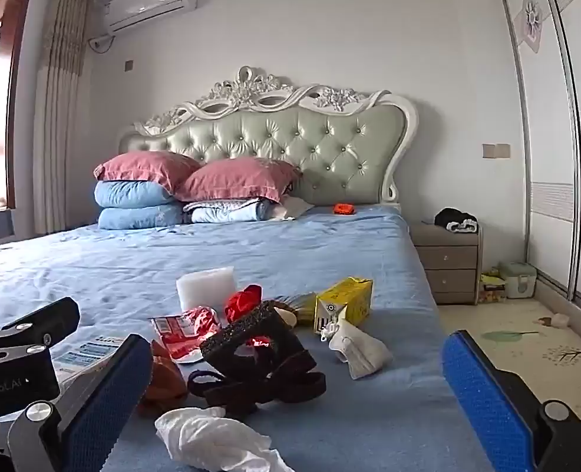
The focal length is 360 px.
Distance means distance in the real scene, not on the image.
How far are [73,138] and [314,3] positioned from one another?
2.079 metres

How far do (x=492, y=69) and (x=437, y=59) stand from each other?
0.384 meters

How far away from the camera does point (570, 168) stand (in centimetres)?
139.8

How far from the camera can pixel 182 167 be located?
79.35 inches

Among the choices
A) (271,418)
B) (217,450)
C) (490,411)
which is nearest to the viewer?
(490,411)

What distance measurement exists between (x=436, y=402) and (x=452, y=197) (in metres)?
2.089

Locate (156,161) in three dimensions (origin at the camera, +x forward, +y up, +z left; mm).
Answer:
(1945, 423, 767)

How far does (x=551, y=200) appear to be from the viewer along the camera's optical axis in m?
1.637

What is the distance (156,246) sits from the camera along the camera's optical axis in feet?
3.868

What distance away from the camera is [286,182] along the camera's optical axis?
6.416ft

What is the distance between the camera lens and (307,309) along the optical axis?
1.478ft

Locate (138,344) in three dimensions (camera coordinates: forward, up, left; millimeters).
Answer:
(98, -32, 45)

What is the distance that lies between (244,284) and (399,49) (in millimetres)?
2048

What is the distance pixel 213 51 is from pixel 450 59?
1638 mm

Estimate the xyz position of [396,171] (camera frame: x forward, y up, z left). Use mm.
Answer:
(2168, 400, -661)

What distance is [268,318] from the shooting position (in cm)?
26.5

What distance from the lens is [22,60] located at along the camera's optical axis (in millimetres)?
1865

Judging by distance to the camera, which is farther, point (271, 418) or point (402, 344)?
point (402, 344)

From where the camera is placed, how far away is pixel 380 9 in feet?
6.651

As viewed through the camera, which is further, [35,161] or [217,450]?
[35,161]

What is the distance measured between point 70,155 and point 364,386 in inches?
112.22

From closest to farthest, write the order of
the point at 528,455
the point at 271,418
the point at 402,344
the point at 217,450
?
1. the point at 528,455
2. the point at 217,450
3. the point at 271,418
4. the point at 402,344
